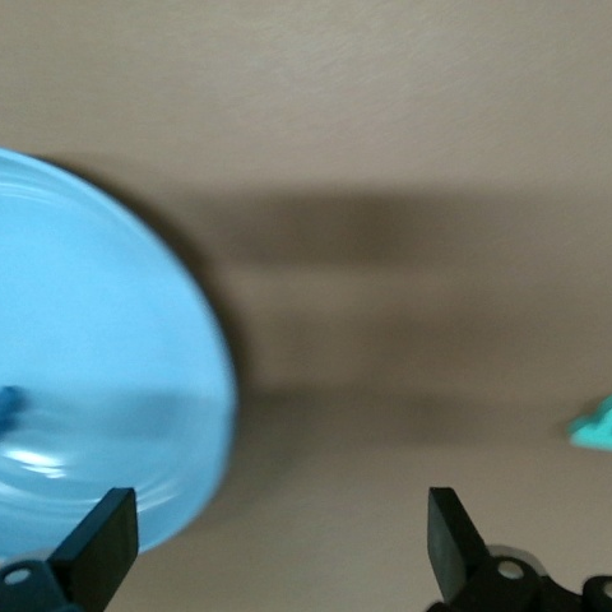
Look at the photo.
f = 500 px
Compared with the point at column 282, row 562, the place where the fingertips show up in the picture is higher.
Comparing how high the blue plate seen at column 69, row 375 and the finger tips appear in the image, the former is higher.
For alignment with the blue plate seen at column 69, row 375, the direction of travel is left.
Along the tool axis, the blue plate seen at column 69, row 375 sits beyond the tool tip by 6 cm.
